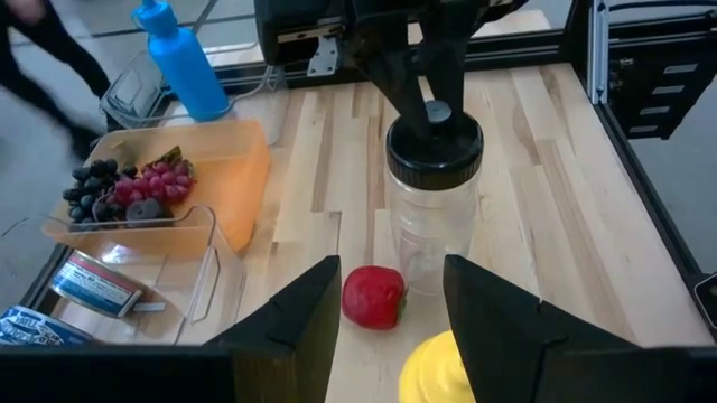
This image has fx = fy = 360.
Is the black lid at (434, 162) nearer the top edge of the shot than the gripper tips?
yes
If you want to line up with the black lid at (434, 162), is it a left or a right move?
right
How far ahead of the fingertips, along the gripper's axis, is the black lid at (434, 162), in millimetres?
130 millimetres
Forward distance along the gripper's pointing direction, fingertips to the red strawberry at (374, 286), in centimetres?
20.5 centimetres
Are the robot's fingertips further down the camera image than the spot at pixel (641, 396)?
no
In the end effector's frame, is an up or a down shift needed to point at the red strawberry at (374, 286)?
down
